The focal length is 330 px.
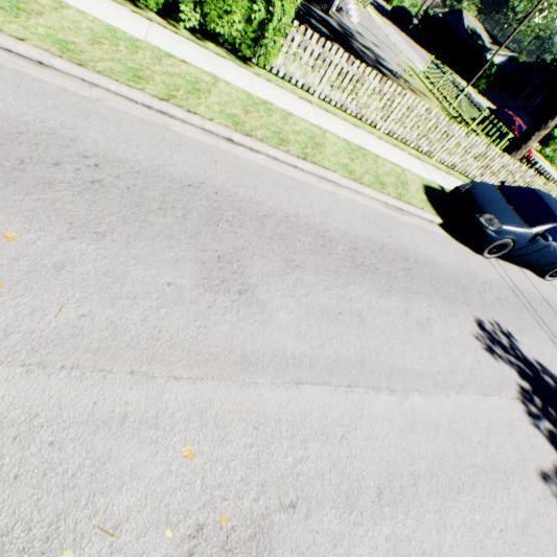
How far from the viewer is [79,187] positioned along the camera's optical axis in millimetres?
3759

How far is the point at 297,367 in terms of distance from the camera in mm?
3684

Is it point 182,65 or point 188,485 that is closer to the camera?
point 188,485

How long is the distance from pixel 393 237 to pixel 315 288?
2.96 meters

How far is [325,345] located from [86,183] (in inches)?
132

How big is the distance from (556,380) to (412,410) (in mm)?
4403

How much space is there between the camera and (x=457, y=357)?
5.27 metres

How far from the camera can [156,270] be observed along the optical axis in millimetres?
3578

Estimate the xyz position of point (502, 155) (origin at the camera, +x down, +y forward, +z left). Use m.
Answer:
(-4.41, 11.98, -8.02)

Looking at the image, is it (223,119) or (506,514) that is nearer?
(506,514)

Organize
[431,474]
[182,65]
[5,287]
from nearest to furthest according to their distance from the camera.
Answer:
[5,287] → [431,474] → [182,65]

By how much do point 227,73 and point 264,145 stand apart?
8.17ft

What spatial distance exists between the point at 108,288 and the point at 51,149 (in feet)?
6.51

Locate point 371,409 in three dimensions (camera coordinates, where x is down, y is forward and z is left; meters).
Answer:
(1.51, 3.83, -1.08)

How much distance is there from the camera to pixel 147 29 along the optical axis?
6.78 meters

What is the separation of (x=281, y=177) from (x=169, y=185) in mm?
2250

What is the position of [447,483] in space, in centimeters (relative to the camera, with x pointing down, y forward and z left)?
(231, 371, -191)

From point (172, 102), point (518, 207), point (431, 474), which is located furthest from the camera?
point (518, 207)

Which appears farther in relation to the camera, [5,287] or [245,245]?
[245,245]

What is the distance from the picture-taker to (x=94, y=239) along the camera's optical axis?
11.3ft

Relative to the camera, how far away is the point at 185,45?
721 cm

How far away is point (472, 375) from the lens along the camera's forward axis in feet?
17.0

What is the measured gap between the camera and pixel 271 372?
3.49 m
